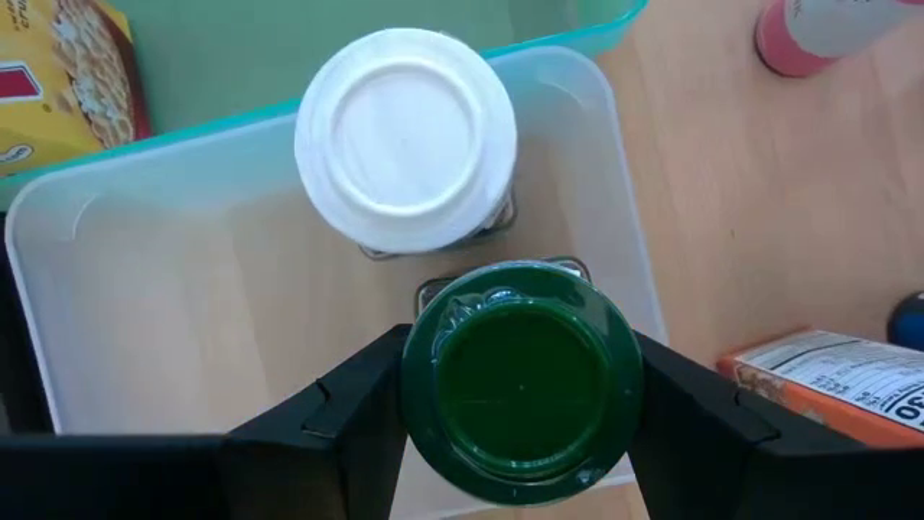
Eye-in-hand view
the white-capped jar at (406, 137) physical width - 4.4 centimetres.
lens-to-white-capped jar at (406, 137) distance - 9.1 centimetres.
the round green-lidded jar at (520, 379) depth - 8.1 centimetres.
